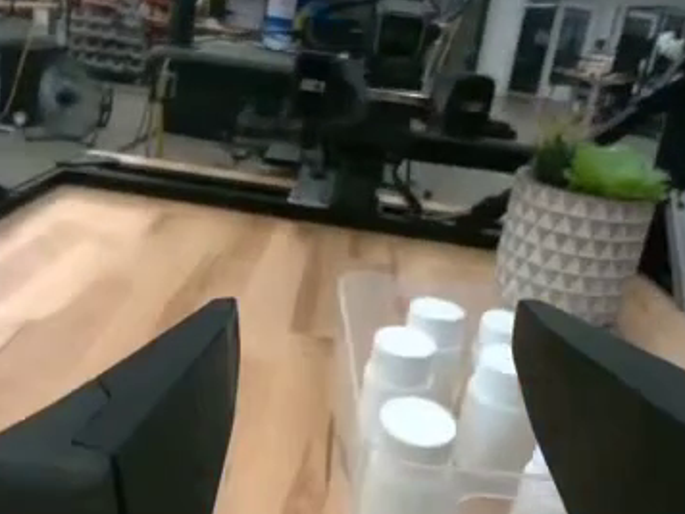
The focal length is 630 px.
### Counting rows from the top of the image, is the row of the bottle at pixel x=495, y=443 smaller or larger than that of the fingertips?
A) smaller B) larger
B)

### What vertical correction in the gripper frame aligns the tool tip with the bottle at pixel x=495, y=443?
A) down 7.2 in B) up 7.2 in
A)

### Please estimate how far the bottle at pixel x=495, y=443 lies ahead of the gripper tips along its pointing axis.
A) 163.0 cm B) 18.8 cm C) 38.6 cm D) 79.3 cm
B)

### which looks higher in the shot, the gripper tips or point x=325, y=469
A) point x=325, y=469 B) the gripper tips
B)

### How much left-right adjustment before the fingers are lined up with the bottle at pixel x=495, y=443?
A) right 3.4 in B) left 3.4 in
A)

